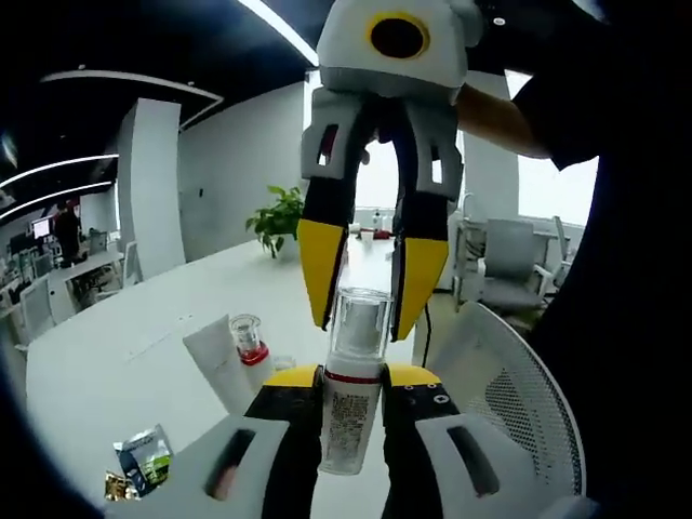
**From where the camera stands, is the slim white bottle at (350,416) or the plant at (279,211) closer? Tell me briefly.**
The slim white bottle is nearer.

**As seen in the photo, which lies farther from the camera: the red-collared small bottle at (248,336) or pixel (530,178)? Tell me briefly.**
Pixel (530,178).

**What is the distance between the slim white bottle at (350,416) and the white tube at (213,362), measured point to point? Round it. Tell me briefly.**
Looks like 16 cm.

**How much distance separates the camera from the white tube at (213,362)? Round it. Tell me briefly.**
That's 18 cm.

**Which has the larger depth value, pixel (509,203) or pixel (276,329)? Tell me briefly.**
Pixel (509,203) lies farther out.

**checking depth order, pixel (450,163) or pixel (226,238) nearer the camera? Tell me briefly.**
Pixel (450,163) is closer to the camera.

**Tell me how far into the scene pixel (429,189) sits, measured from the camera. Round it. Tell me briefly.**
About 10 cm.

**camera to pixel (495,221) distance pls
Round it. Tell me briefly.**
153 cm, roughly.

